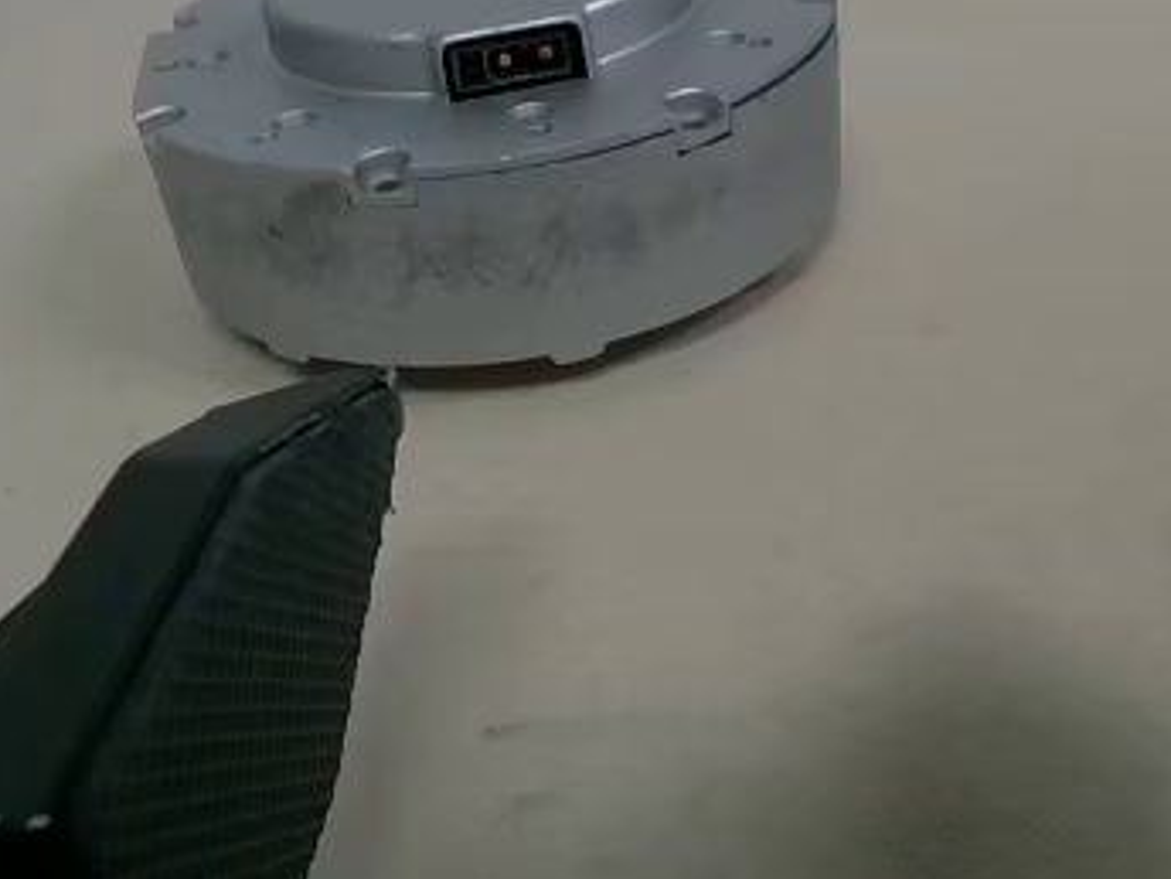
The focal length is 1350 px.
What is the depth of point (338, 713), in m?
0.09
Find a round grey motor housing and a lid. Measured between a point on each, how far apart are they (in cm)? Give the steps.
Round grey motor housing: at (491, 240), depth ~ 14.4 cm
Lid: at (491, 22), depth ~ 14.9 cm
Gap across the image ~ 2.5 cm
Depth gap = 14.9 - 14.4 = 0.5 cm
Distance = sqrt(gap across the image**2 + depth gap**2) = sqrt(2.5**2 + 0.5**2) = 2.5 cm
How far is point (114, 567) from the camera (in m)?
0.07
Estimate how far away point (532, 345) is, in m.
0.15
